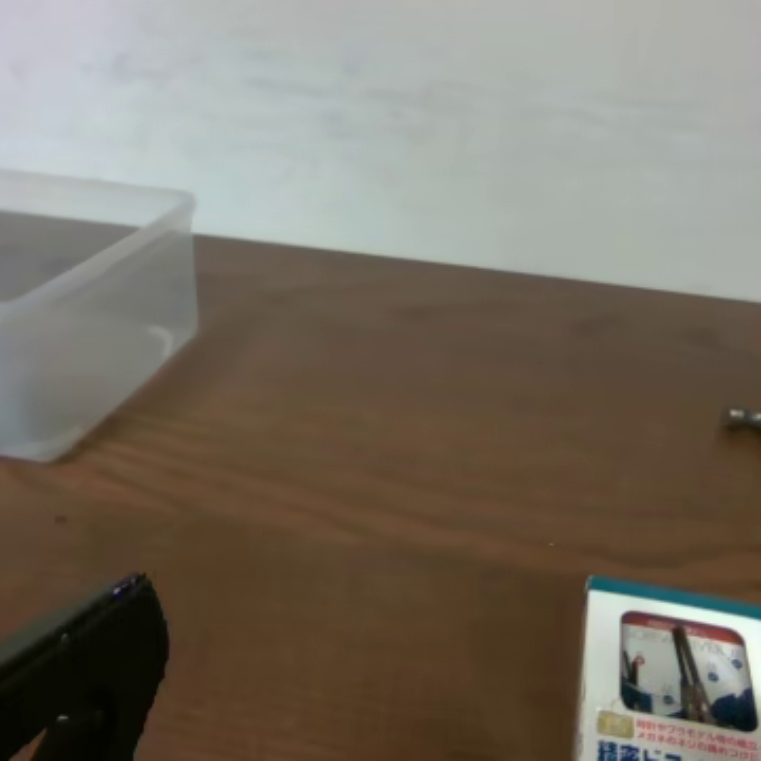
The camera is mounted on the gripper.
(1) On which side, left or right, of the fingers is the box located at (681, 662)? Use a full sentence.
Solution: For alignment with the box located at (681, 662), the direction of travel is right.
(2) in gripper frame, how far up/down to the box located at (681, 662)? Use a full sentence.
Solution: In the gripper frame, the vertical correction needed to align with the box located at (681, 662) is 13.9 cm down.
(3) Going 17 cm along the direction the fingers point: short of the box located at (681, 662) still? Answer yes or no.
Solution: no
